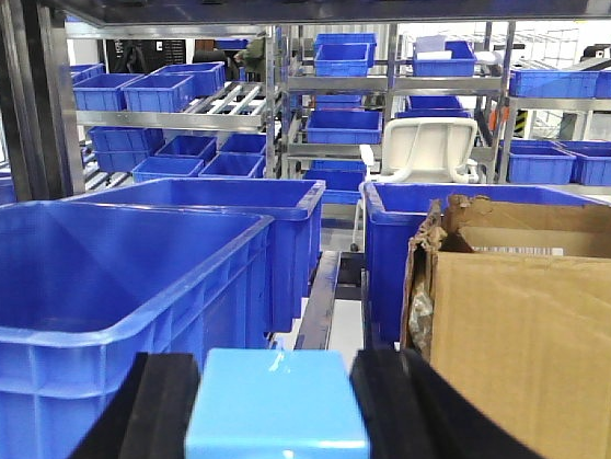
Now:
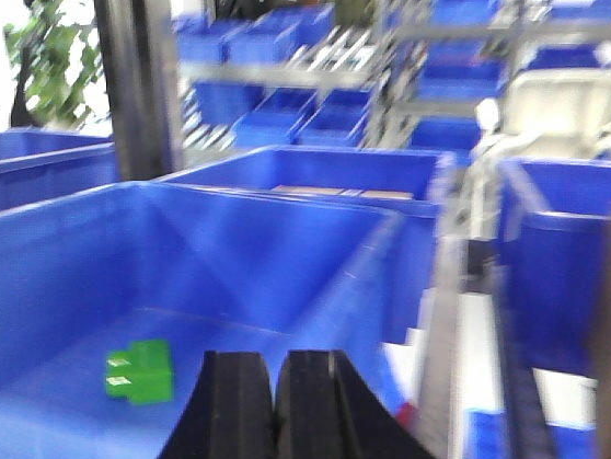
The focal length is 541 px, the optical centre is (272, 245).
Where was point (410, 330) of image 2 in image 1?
[295, 320]
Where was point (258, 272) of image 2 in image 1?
[156, 276]
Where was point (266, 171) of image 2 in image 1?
[165, 197]
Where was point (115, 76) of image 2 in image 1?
[13, 113]
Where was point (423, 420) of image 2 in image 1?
hidden
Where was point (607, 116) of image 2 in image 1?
[465, 154]
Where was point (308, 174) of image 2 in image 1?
[203, 202]
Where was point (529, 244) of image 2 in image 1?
[377, 239]
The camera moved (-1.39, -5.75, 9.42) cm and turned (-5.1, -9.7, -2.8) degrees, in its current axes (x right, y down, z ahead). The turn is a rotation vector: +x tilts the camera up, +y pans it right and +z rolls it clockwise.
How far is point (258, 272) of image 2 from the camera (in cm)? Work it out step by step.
Same point in image 1: (156, 276)
Lens distortion: small
Without the rotation = (156, 276) rotated by (5.1, 9.7, 2.8) degrees = (249, 224)
Parallax in y = 224 − 272 = -48 px
Pixels from centre = 224 − 245 = -21 px
Depth = (focal length × move down − pixels from centre × move ahead) / parallax = (541 × (-5.75) − (-21) × 9.42) / (-48) = (-3110.75 − (-197.82)) / (-48) = -2912.93 / (-48) = 60.7 cm
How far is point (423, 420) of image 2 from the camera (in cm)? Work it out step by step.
Same point in image 1: hidden, so can't triangulate
Depth by eye ≈ 44.7 cm
